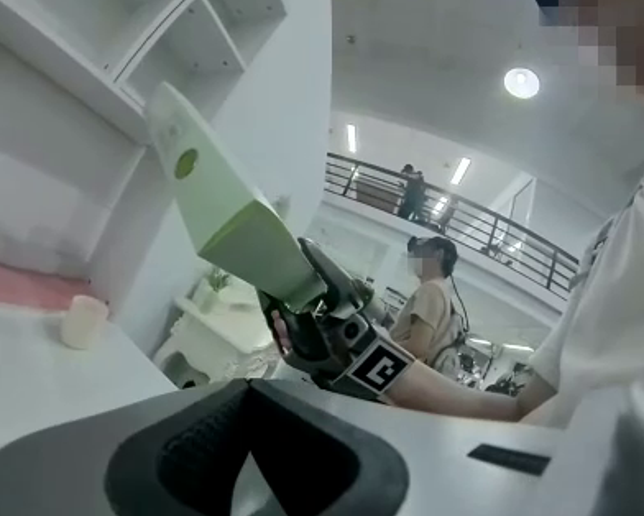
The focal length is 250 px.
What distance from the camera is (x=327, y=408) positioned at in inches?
3.29

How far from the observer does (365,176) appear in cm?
474.7

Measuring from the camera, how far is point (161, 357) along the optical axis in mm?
1009

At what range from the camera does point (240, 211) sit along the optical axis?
0.163 meters

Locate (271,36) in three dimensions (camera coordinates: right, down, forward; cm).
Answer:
(-11.2, -70.8, 63.1)

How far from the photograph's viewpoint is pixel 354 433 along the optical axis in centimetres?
6.9

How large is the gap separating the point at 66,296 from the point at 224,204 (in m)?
0.643

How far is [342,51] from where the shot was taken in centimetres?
406.3

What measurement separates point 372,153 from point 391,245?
2.209 m

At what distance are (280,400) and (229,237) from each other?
0.120 meters

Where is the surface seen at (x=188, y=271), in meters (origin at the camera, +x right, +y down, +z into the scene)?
(-0.637, 0.069, 1.068)

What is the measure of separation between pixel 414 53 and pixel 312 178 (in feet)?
12.777

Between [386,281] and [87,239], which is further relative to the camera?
[386,281]

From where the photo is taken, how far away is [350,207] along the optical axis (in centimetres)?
444.5

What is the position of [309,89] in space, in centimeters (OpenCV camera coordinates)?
(-2.6, -107.8, 143.8)

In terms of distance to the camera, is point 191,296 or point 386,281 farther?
point 386,281

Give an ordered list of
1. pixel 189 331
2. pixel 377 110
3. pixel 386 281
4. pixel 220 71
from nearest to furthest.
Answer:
pixel 220 71 → pixel 189 331 → pixel 386 281 → pixel 377 110

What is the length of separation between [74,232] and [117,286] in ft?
0.744

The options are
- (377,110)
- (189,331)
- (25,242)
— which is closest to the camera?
(25,242)

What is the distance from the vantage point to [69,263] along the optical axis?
495mm

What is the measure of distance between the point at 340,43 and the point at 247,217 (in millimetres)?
5548

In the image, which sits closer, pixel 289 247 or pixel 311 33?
pixel 289 247

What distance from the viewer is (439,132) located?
4584 millimetres
